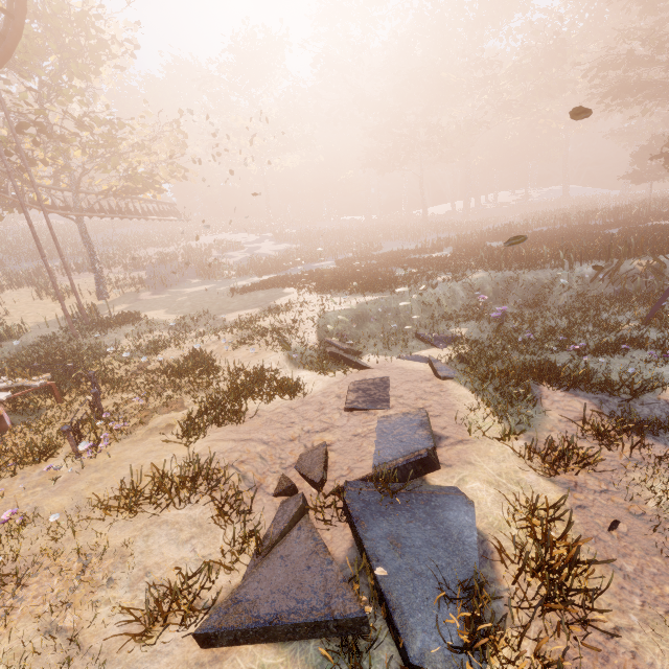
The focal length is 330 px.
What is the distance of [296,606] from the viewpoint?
350 cm

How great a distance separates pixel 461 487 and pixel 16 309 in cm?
3289

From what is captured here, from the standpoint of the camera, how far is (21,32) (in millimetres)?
13453

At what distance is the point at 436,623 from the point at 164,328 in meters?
15.9

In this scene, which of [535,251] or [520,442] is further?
[535,251]

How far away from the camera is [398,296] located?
13820 millimetres

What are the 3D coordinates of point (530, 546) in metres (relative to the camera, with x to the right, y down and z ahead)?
(2.46, 2.65, 4.19)

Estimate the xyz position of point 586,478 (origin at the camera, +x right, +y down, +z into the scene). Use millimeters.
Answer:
(3800, 2164, 5035)

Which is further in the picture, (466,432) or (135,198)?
(135,198)

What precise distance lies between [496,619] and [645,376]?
6.79 metres

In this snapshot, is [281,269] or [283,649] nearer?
[283,649]

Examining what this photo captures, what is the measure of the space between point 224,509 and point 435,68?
183ft

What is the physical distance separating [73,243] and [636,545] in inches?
2383

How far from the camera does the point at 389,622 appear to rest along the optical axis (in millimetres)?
3555

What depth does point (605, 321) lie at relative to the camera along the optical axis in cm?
988

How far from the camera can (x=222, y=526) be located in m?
5.08

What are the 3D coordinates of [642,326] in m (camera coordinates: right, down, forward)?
(9.15, -0.23, 9.94)

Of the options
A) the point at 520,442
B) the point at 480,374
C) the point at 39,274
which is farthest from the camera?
the point at 39,274

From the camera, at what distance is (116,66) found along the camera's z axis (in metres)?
26.0

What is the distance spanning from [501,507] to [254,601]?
3479mm

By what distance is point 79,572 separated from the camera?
4.39 m

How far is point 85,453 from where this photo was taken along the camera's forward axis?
7250 millimetres

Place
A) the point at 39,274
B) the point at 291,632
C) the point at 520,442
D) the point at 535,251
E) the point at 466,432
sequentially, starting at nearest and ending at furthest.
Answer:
the point at 291,632
the point at 520,442
the point at 466,432
the point at 535,251
the point at 39,274
